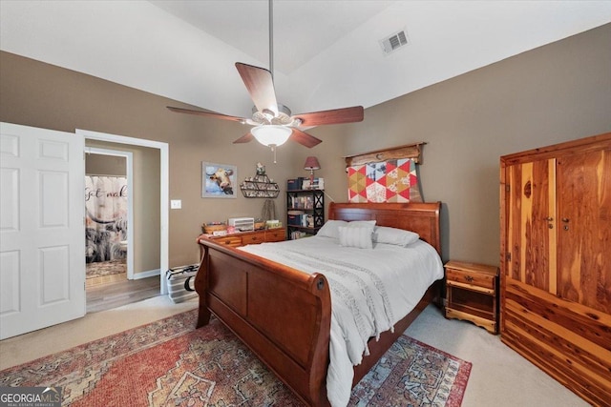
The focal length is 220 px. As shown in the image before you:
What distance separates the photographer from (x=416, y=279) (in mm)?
2143

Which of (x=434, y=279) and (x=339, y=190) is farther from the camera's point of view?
(x=339, y=190)

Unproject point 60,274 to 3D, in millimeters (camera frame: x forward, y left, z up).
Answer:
(2461, 2715, -783)

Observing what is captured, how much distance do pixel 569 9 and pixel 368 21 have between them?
170 cm

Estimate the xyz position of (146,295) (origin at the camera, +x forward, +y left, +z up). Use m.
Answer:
(3.23, 2.31, -1.33)

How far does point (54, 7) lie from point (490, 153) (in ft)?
15.1

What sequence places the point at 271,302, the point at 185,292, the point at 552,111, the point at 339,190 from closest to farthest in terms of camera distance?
the point at 271,302 < the point at 552,111 < the point at 185,292 < the point at 339,190

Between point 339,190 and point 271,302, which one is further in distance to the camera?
point 339,190

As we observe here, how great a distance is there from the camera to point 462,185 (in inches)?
106

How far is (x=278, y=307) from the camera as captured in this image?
4.67 ft

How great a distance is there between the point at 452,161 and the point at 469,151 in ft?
0.64

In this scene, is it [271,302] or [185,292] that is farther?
[185,292]

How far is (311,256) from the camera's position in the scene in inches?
87.7

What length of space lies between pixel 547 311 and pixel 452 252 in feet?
3.57

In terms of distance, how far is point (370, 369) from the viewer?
1677 mm

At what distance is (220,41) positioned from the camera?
278 centimetres

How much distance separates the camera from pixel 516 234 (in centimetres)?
199

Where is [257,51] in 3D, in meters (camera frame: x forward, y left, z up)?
(2.99, 0.65, 2.04)

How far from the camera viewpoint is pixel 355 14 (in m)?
2.40

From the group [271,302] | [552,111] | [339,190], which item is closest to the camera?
[271,302]

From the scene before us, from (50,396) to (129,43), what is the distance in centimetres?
324

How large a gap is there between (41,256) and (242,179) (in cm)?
259

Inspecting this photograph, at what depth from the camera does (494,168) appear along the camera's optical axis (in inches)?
97.7
